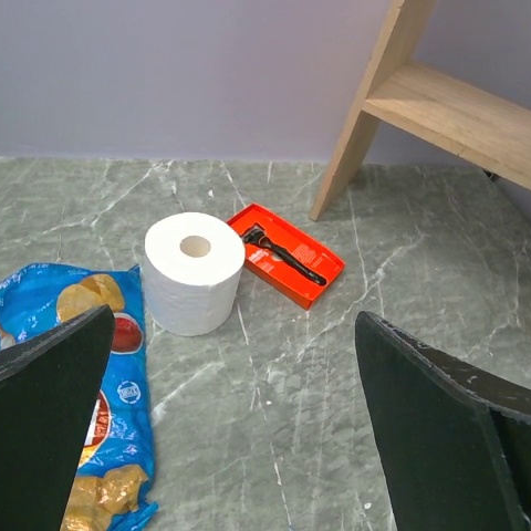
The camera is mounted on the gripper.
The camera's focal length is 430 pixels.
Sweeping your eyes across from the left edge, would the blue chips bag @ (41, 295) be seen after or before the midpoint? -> before
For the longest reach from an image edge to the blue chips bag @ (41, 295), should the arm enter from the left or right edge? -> right
